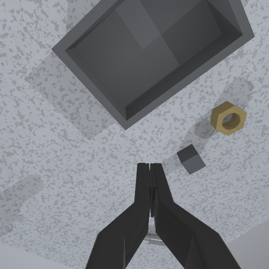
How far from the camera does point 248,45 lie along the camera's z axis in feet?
0.629

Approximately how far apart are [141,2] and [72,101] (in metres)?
0.117

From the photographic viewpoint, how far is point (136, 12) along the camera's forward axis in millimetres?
170

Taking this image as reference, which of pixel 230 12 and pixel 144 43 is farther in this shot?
pixel 144 43

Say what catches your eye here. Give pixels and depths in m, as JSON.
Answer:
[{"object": "nut", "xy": [233, 121], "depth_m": 0.224}, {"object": "block", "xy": [190, 159], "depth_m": 0.228}, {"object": "tray", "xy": [150, 49], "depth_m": 0.186}]

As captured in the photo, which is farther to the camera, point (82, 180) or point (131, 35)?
point (82, 180)

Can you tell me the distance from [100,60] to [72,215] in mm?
232

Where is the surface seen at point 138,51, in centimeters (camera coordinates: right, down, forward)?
(0.4, -8.1, 18.6)

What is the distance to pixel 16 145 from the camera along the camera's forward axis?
23.1 centimetres

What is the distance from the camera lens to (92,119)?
0.220 metres

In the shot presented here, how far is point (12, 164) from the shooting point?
24.3cm

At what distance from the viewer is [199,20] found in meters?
0.176

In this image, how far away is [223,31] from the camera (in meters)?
0.177

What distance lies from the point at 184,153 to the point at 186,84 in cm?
10.0

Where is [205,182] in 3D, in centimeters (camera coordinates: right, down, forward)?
(10.4, 7.1, 27.8)

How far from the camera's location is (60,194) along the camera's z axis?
0.894 ft

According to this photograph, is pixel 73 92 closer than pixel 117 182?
Yes

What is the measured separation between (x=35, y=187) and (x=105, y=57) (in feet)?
0.655
